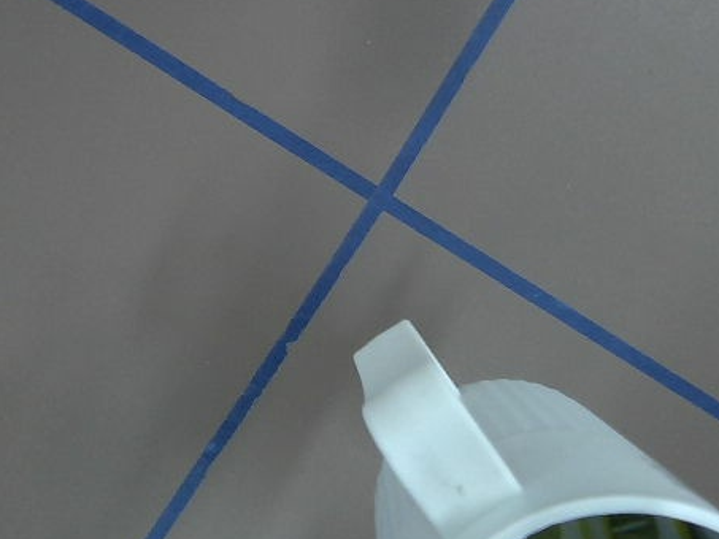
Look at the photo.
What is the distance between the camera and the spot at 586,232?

It's roughly 42.8 cm from the lens.

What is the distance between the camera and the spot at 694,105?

It's roughly 41.2 cm from the lens.

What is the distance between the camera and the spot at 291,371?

It's roughly 44.4 cm from the lens.

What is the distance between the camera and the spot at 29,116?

It's roughly 40.2 cm from the lens.

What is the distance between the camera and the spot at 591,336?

It's roughly 44.5 cm from the lens.

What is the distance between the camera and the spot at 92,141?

It's roughly 40.6 cm from the lens.

